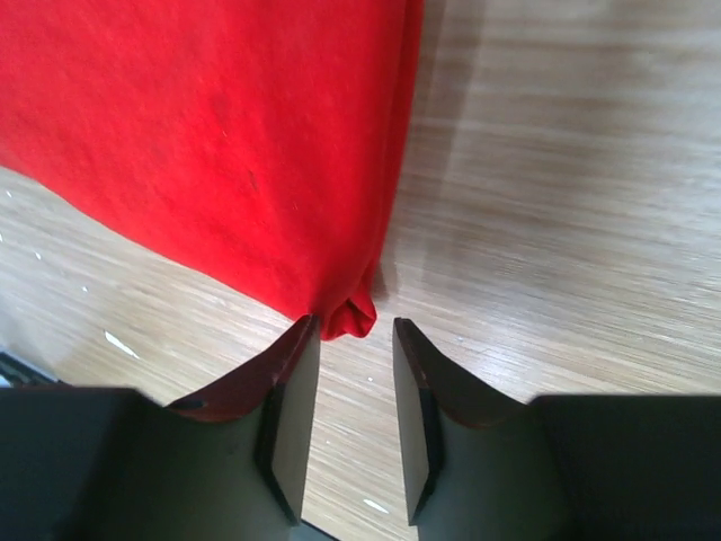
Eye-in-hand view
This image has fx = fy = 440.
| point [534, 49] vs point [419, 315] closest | Point [534, 49] |
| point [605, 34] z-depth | 95 millimetres |
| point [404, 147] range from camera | 132 millimetres |
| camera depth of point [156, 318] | 287 millimetres |
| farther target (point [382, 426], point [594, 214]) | Point [382, 426] |
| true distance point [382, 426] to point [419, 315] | 88 millimetres |
